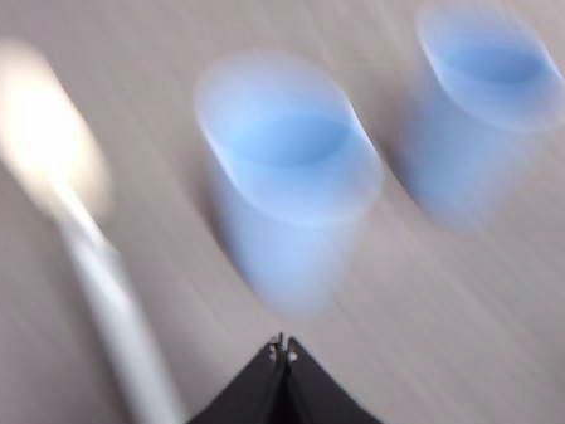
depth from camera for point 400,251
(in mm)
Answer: I'd say 414 mm.
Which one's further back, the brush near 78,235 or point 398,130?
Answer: Point 398,130.
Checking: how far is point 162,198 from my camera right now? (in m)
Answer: It's about 0.440 m away.
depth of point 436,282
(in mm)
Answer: That's 397 mm.
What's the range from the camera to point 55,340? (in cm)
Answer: Point 55,340 sits about 35.4 cm away.
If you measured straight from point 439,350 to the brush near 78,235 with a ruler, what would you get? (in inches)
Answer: It comes to 10.1 in.
